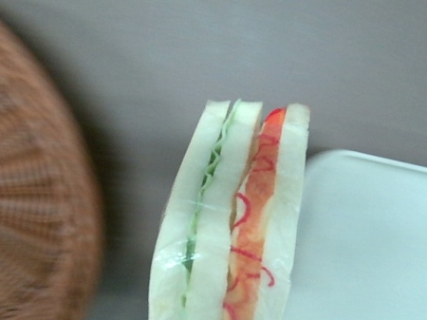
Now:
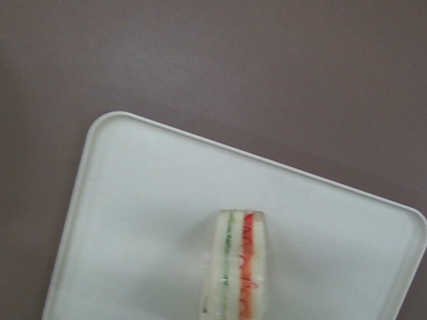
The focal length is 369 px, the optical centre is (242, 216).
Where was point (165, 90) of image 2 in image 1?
[384, 103]
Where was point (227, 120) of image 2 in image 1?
out of view
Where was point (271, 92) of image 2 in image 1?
out of view
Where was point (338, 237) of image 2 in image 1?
out of view
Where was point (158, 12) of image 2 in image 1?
out of view
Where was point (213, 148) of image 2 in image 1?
out of view
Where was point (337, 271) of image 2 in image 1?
out of view
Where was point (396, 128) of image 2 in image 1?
out of view
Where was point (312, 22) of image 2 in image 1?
out of view
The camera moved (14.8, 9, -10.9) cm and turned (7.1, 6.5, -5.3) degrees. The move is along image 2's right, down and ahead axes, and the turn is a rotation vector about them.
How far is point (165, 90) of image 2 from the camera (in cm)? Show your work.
Same point in image 1: (384, 103)
Lens distortion: small
With the camera's turn undone = (384, 103) rotated by (-7.1, -6.5, 5.3) degrees = (342, 165)
Disparity in x = 342 - 165 = 177 px
Pixels from centre = 342 - 242 = 100 px
Depth = (focal length * move right - pixels from centre * move ahead) / disparity = (369 * 14.8 - 100 * (-10.9)) / 177 = (5461.2 - (-1090)) / 177 = 6551.2 / 177 = 37.0 cm
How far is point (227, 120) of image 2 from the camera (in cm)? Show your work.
Same point in image 1: out of view, so can't triangulate
Estimated depth ~ 37.8 cm
